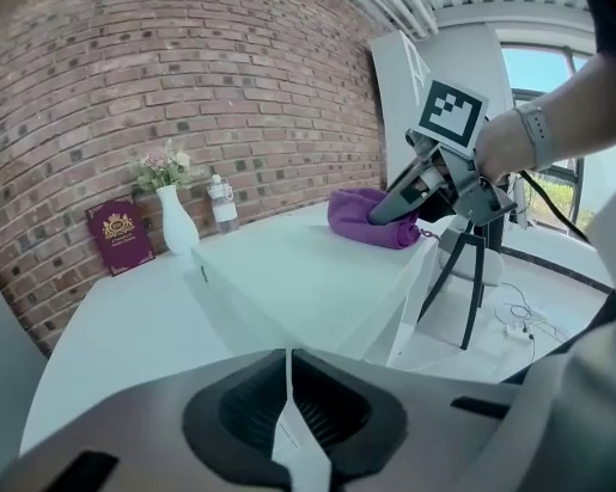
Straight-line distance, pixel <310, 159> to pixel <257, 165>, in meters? 0.302 m.
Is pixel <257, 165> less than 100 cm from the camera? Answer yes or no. Yes.
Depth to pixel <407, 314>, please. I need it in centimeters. 91.4 cm.
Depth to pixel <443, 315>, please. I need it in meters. 1.035 m.
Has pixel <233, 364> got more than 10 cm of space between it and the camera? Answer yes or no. No.
